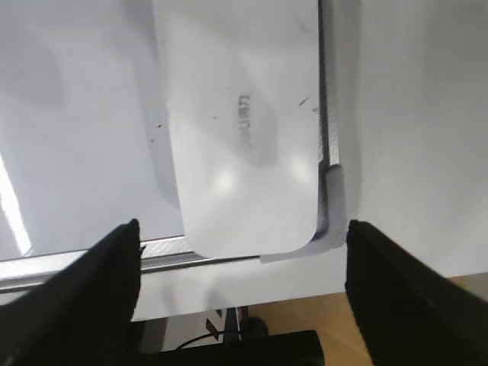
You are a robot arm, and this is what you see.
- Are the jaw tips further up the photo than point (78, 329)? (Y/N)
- Y
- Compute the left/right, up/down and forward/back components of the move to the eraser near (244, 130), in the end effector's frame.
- right by 0.1 inches, up by 1.0 inches, forward by 1.6 inches
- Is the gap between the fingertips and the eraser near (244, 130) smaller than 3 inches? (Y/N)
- Y
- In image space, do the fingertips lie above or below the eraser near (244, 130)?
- below
